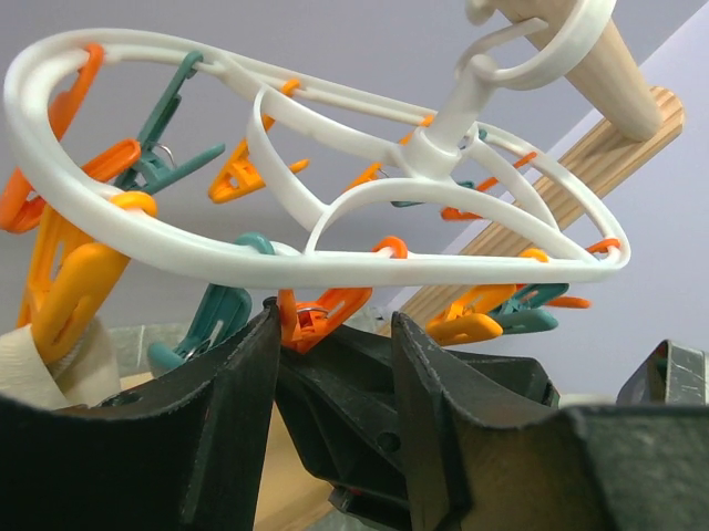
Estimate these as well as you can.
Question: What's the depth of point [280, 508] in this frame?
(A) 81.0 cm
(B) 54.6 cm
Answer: B

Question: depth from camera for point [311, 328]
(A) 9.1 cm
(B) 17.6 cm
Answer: B

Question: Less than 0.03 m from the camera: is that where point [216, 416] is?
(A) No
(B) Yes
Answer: A

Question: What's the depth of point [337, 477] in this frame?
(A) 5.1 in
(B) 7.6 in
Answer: B

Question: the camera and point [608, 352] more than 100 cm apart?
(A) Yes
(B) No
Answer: B

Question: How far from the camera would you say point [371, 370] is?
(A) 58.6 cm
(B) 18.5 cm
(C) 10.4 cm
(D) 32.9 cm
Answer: B

